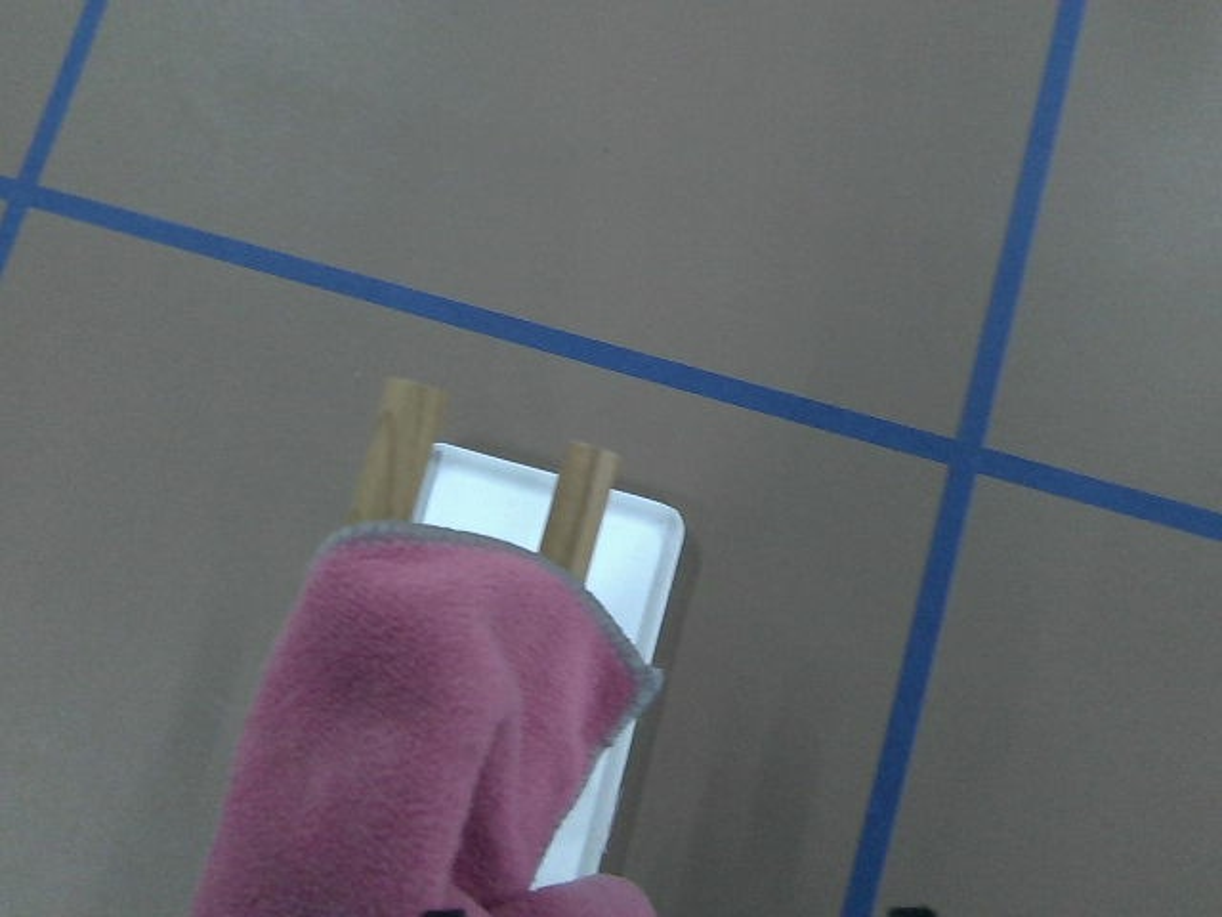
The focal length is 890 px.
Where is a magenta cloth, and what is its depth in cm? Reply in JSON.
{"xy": [447, 688], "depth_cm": 18.2}
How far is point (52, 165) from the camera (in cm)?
37.9
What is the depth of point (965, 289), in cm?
34.0
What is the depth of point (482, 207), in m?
0.361
